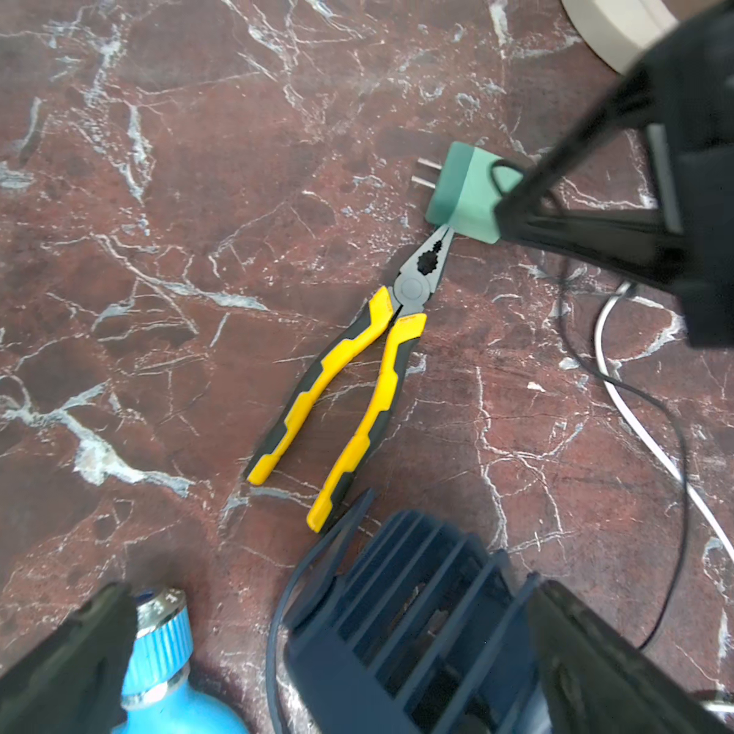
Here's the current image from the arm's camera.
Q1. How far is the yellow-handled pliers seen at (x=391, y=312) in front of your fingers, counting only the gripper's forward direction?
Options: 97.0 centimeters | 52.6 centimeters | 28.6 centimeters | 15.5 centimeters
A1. 15.5 centimeters

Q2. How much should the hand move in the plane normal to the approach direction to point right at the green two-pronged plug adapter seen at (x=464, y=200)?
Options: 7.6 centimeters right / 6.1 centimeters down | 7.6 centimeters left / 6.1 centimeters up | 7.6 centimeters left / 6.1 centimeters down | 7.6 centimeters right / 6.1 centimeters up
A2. 7.6 centimeters right / 6.1 centimeters up

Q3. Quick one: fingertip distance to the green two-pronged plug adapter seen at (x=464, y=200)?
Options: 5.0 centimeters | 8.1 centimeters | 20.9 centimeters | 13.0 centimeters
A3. 20.9 centimeters

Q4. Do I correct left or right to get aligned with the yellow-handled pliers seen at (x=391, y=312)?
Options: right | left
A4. right

